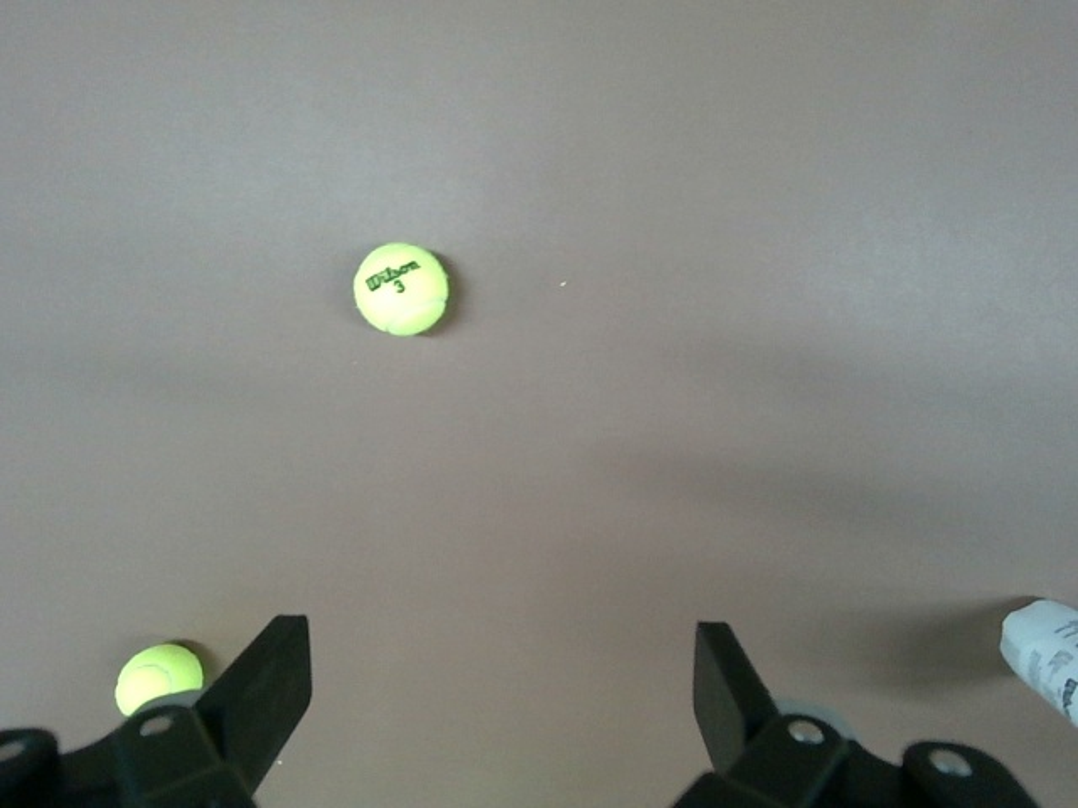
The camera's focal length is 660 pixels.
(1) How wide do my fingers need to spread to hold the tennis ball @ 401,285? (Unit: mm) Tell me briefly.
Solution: Close to 67 mm.
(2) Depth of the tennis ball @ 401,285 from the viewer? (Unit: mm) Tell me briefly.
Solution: The depth is 467 mm.
